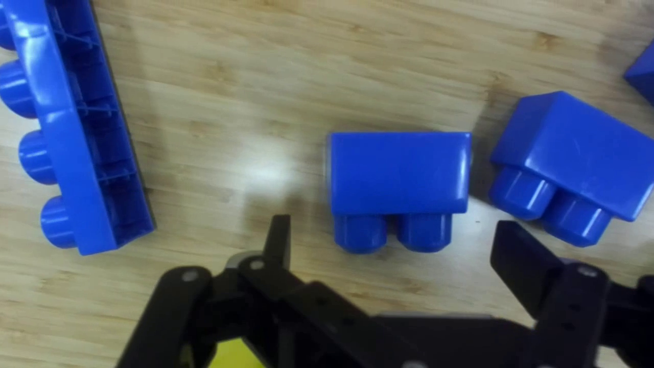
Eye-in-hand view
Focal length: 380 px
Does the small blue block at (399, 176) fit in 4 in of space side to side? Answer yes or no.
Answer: Yes
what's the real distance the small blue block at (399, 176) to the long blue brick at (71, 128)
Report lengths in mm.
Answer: About 143 mm apart.
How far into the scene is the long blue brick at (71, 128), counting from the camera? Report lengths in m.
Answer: Approximately 0.162 m.
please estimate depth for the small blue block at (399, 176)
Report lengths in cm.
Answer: 16.2 cm.
